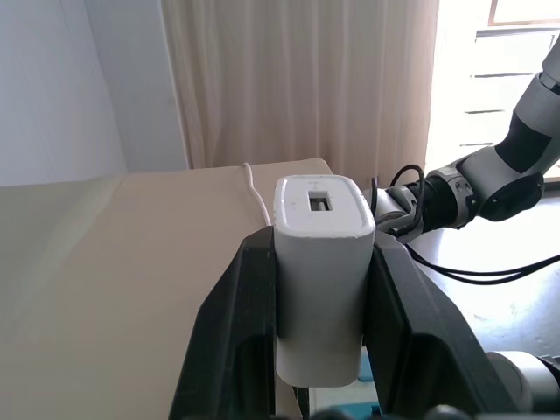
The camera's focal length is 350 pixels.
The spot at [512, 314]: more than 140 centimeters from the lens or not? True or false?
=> false
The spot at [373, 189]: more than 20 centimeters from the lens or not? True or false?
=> true
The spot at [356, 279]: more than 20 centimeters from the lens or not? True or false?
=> false
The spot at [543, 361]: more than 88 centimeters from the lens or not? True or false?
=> false
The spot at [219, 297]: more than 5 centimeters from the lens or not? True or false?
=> true
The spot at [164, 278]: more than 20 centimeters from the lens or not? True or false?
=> true
